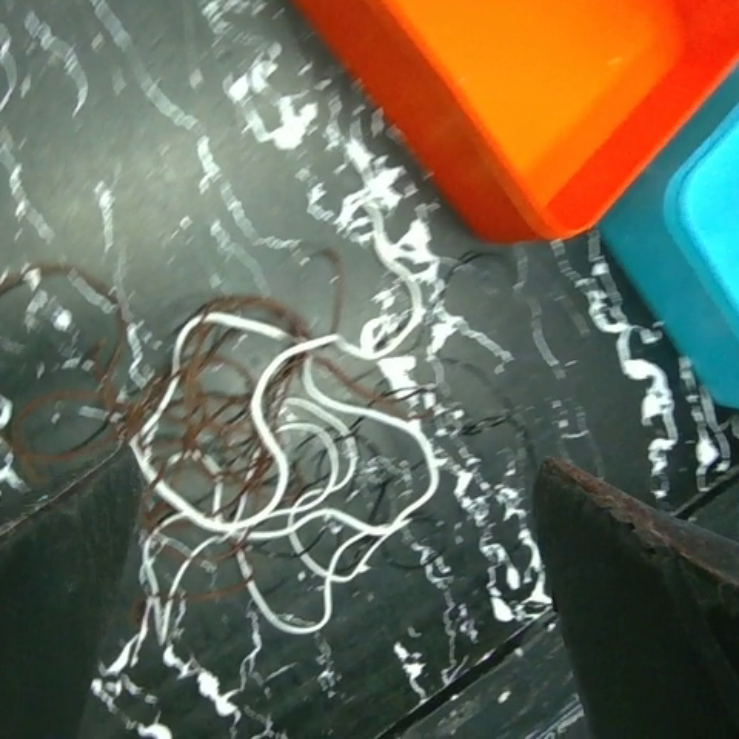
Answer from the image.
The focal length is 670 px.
> Does the orange tray near (536,93) lie closer than 20 cm to the tips of the claw?
no
